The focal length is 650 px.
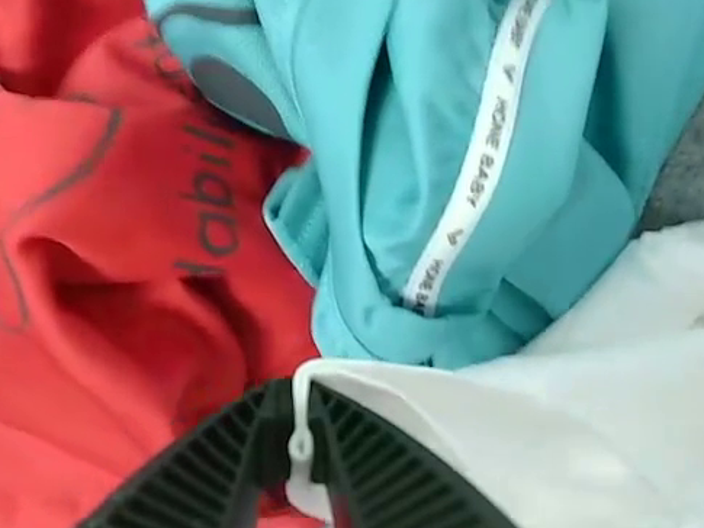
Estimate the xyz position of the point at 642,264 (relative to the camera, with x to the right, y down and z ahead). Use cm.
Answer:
(8.5, 0.0, 19.5)

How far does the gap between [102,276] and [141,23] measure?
0.354 feet

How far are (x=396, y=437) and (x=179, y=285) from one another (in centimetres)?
9.9

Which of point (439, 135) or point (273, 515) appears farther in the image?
point (273, 515)

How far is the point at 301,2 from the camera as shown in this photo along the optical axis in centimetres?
15.8

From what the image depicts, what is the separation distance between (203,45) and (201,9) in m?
0.011

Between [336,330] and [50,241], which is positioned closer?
[50,241]

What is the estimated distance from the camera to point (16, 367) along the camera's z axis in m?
0.184

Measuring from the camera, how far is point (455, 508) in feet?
0.302

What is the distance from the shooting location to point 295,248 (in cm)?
18.9

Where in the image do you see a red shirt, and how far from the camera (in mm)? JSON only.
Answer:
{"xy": [48, 258], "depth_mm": 161}

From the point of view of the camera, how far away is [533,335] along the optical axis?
0.218m

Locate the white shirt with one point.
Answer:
[627, 432]

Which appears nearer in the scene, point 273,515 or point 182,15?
point 182,15

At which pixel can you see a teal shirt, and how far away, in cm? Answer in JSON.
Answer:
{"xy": [453, 128], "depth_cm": 16.1}

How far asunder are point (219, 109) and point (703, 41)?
16.6cm

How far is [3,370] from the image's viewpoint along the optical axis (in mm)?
190

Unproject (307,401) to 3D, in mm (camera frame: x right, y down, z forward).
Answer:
(-9, 27, 127)

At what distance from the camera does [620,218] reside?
0.654 ft

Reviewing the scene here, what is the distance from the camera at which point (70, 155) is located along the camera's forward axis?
16.8cm
